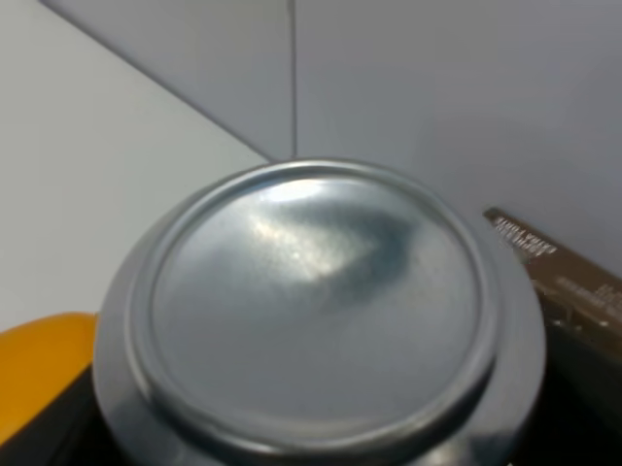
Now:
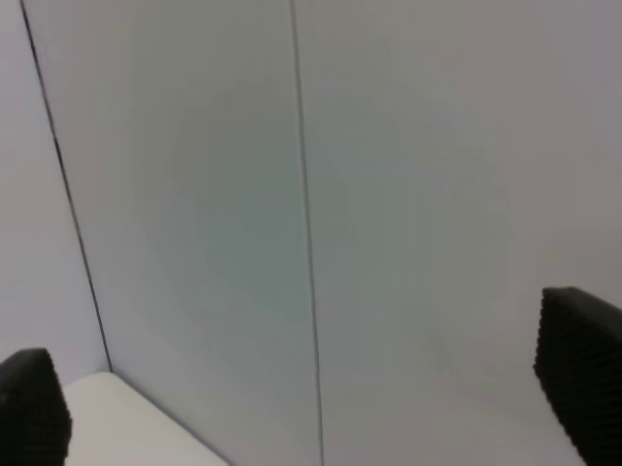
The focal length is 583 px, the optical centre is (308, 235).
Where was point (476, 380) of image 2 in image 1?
out of view
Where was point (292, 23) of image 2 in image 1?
out of view
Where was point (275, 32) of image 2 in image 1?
out of view
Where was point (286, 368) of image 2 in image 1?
out of view
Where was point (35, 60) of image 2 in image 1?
out of view
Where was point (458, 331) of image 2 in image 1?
out of view
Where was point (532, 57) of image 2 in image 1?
out of view
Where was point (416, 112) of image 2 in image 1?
out of view
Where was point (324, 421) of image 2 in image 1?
out of view
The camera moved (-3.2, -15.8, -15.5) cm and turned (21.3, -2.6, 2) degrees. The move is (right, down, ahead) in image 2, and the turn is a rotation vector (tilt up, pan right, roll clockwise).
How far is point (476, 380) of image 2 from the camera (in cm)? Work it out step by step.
Same point in image 1: out of view, so can't triangulate
Depth by eye ≈ 34.3 cm
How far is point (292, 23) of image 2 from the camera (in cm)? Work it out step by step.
Same point in image 1: out of view, so can't triangulate
Depth by eye ≈ 35.3 cm
